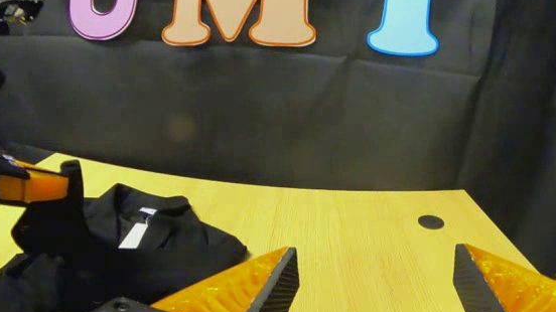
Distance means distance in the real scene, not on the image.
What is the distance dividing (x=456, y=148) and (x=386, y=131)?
18.8 centimetres

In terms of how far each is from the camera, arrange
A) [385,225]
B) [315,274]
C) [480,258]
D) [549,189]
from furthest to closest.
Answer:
[549,189]
[385,225]
[315,274]
[480,258]

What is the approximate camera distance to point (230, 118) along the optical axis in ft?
2.489

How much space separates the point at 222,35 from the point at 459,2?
0.534 m

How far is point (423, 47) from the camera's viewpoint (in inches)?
24.83

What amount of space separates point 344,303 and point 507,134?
645 mm

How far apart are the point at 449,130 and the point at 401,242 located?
14.54 inches

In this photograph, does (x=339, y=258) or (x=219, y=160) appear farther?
(x=219, y=160)

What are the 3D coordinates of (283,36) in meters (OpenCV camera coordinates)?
(0.002, -0.287, 0.671)

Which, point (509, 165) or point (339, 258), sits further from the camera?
point (509, 165)

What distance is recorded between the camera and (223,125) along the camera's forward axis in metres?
0.767

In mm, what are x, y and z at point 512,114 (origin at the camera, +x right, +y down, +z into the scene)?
(568, -113, 662)

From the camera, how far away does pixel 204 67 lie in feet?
2.354

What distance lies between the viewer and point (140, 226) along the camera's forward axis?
1.831 ft

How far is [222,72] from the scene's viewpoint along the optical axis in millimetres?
718

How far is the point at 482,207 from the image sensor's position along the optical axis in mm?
782

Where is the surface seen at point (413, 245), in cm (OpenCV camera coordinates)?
(20.9, 16.7, 48.6)

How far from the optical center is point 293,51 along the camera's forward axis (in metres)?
0.681

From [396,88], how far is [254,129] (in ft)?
1.109

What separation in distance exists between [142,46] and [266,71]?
1.048 ft

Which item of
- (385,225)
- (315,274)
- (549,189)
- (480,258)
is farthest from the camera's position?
(549,189)

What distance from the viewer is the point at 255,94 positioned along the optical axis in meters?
0.729
